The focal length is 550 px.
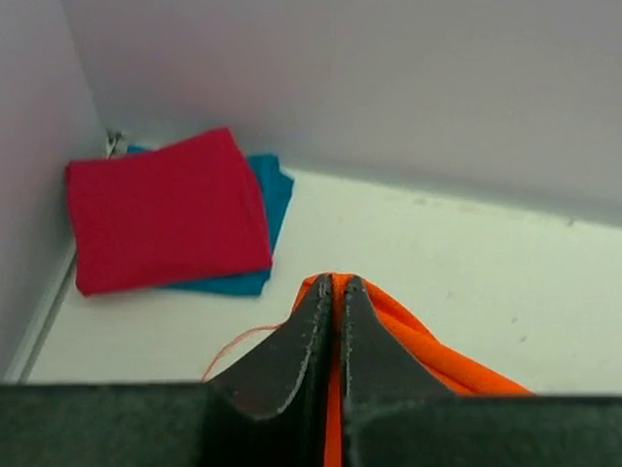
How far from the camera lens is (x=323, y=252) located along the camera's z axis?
73.2 cm

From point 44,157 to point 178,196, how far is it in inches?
6.21

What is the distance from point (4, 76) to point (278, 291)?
1.227ft

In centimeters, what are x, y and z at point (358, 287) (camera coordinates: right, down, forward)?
(1.2, 1.3, 13.7)

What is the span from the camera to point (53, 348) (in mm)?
642

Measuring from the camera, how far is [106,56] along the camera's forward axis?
704 mm

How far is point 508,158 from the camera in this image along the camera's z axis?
2.416 ft

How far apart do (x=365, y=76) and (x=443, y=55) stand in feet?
0.325

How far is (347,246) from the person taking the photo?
740mm

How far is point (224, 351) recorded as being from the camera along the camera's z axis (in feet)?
2.138

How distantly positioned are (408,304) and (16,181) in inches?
18.74

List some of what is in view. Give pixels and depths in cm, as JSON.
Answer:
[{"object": "folded teal t-shirt", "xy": [271, 196], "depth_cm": 75.8}, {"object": "crimson t-shirt", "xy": [165, 207], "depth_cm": 69.3}]

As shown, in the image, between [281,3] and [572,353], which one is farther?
[572,353]

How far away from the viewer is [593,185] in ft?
2.464

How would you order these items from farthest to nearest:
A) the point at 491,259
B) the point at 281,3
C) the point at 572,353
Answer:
the point at 491,259, the point at 572,353, the point at 281,3

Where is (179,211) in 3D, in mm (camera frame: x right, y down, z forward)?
(-160, -27, 691)

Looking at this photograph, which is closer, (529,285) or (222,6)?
(222,6)

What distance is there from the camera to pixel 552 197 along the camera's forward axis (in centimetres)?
78.6
